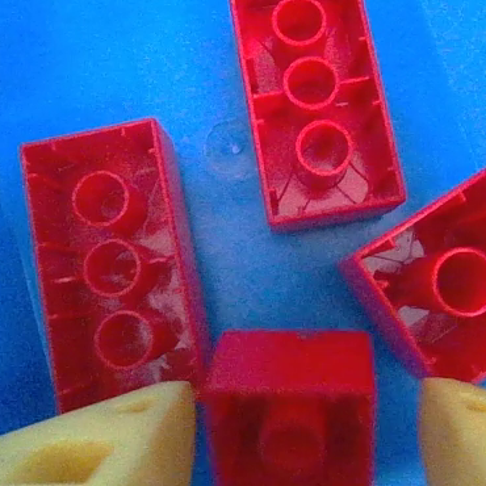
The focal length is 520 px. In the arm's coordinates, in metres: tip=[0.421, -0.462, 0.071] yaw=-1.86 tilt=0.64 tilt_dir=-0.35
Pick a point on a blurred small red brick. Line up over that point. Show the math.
Blurred small red brick: at (290, 419)
Going straight down, the gripper lands at: (304, 410)
Error right in the picture ≈ -0.002 m
Error up in the picture ≈ -0.001 m
Picture right, in the arm's axes = (cos(yaw), sin(yaw)) = (cos(-1.86), sin(-1.86)) = (-0.285, -0.958)
Picture up, in the arm's axes = (-sin(yaw), cos(yaw)) = (0.958, -0.285)
Move = error right × picture right + error up × picture up = -0.002 × (-0.285, -0.958) + (-0.001) × (0.958, -0.285) = (0.000, 0.002) m
New position = tip + move = (0.421, -0.462) + (0.000, 0.002) = (0.421, -0.460) m
Distance to move = √(0.000² + 0.002²) = 0.002 m
Lined up before the move (within 0.02 m)? 0.002 < 0.02, so yes
